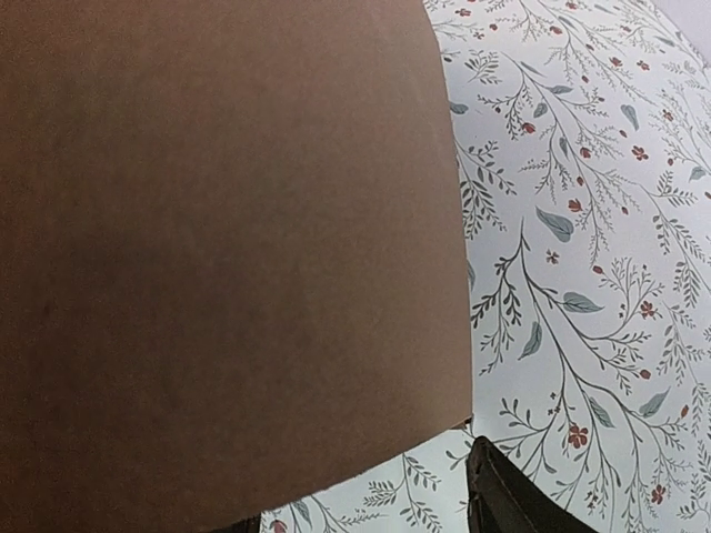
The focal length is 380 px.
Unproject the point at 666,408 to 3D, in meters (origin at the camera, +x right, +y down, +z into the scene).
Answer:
(0.222, 0.103, 0.196)

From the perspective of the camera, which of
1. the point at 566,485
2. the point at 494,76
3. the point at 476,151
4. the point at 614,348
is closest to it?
the point at 566,485

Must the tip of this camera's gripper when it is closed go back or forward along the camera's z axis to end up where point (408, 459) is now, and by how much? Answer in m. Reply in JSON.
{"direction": "forward", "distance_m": 0.121}

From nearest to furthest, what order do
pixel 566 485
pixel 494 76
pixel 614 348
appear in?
pixel 566 485, pixel 614 348, pixel 494 76

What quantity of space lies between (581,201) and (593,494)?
0.21 meters

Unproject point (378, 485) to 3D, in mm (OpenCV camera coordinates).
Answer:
(13, 139, 210)

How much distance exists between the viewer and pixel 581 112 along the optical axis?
281 mm

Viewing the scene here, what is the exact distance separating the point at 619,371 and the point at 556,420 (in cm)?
5.8

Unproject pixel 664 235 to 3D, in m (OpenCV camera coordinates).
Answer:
(0.248, -0.023, 0.236)

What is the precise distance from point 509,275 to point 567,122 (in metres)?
0.16

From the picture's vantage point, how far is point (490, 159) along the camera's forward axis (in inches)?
10.83

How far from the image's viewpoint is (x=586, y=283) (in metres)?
0.23

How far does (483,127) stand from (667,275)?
19.2cm

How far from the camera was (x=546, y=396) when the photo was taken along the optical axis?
8.45 inches

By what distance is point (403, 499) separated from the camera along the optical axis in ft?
0.67

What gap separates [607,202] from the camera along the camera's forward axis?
0.825ft

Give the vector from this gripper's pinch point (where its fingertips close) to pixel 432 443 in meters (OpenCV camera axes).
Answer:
(0.046, 0.059, 0.123)

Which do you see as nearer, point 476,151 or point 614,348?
point 614,348

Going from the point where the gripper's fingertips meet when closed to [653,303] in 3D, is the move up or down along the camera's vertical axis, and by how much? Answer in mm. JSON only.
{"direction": "up", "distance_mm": 23}

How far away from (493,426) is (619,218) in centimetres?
18.5

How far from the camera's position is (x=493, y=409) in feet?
0.71

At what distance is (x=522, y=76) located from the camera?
30.1 cm

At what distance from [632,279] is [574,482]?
15.0cm

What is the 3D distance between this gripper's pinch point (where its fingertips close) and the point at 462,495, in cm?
15.6

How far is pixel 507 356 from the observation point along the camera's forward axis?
0.23m

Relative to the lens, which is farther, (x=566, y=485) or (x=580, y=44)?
(x=580, y=44)

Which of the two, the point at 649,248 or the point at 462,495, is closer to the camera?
the point at 462,495
